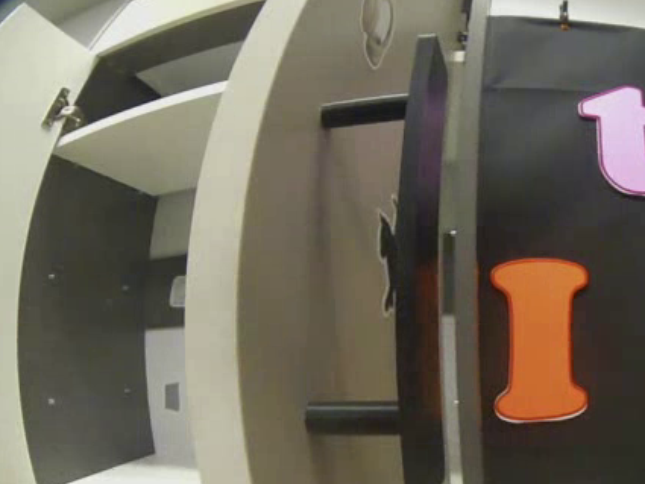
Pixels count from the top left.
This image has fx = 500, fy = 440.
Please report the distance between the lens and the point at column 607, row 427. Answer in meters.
0.644 m.
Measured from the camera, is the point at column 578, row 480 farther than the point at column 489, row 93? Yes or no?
No.
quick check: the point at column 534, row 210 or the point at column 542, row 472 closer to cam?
The point at column 542, row 472.
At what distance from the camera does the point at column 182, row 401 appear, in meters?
0.715 m.
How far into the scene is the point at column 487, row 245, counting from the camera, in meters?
0.795 m.
